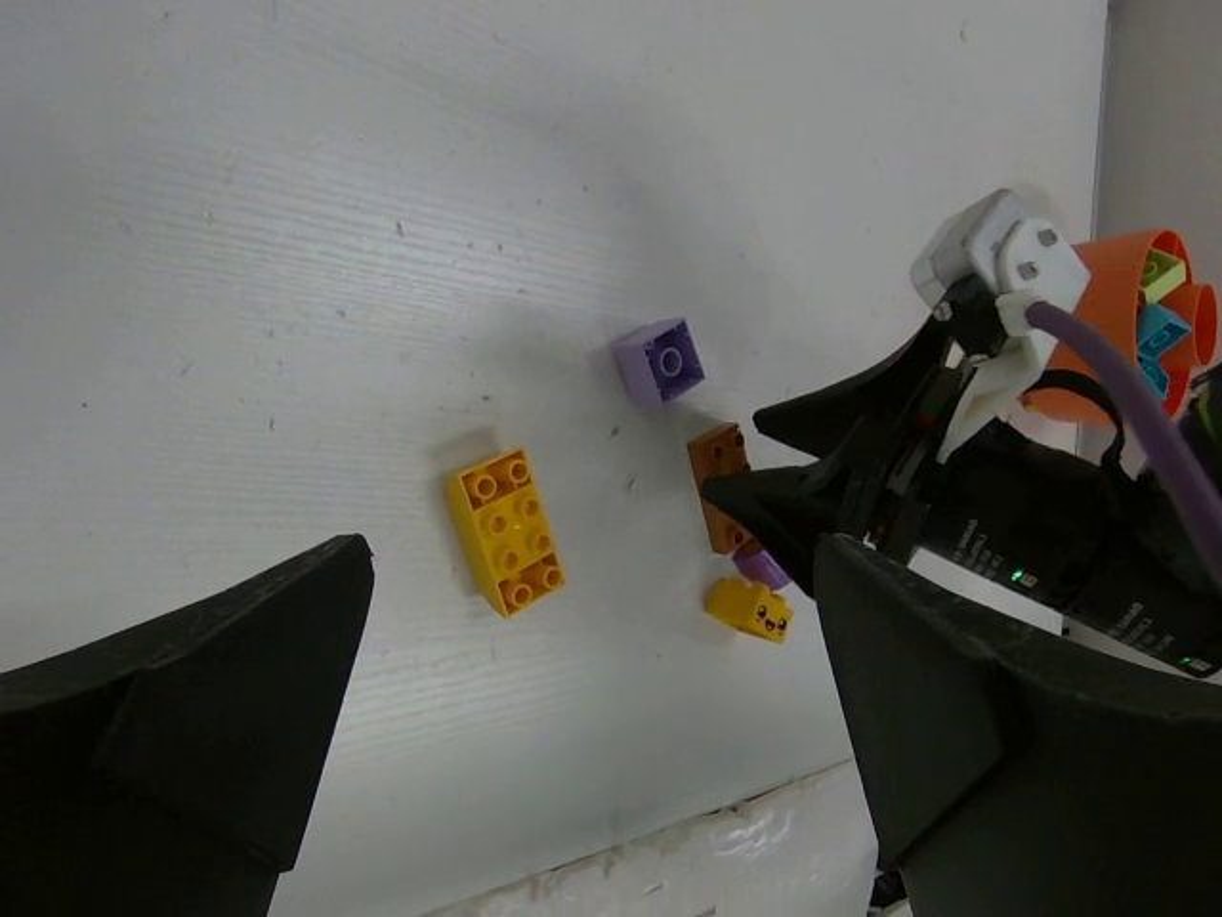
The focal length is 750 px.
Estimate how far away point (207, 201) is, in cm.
24.2
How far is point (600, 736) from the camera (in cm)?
36.0
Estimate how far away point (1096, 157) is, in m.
0.71
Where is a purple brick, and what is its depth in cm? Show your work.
Pixel: (659, 363)
Endpoints: (623, 376), (695, 350)
Size in the image = sqrt((695 - 623)**2 + (376 - 350)**2) = 77 px
Physical size ~ 3.7 cm
Distance = focal length * physical size / size in the image = 750 * 3.7 / 77 = 36.0 cm
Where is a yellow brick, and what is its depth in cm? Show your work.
Pixel: (493, 501)
Endpoints: (481, 462), (528, 604)
Size in the image = sqrt((528 - 481)**2 + (604 - 462)**2) = 150 px
Physical size ~ 6.1 cm
Distance = focal length * physical size / size in the image = 750 * 6.1 / 150 = 30.5 cm
